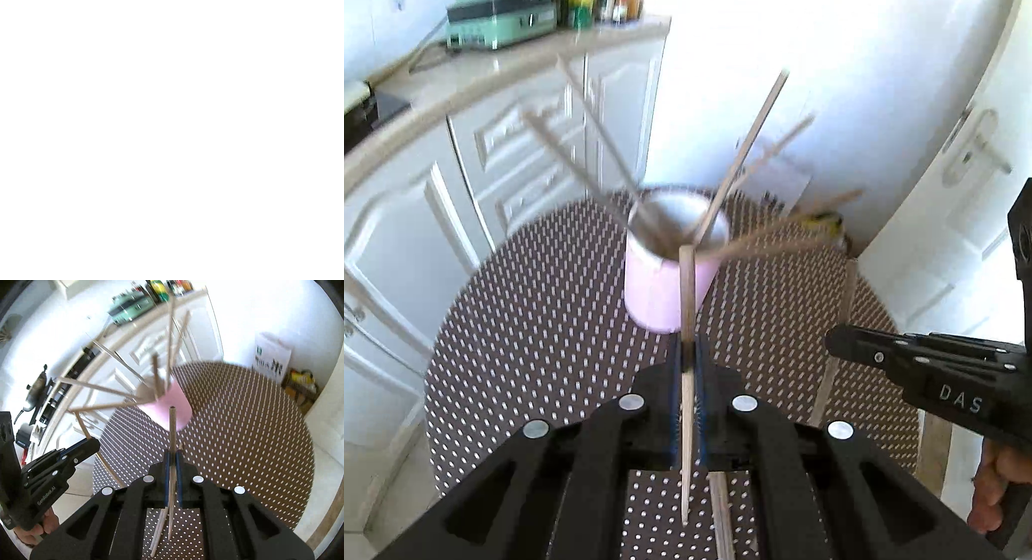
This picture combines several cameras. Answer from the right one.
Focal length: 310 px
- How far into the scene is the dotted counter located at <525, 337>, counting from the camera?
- 0.263 m
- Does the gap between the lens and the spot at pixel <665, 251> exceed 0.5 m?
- No
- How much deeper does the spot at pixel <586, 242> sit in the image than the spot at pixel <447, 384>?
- 0.123 m
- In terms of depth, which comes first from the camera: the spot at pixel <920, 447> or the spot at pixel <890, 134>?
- The spot at pixel <920, 447>
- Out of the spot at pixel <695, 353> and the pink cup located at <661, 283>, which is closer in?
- The spot at pixel <695, 353>
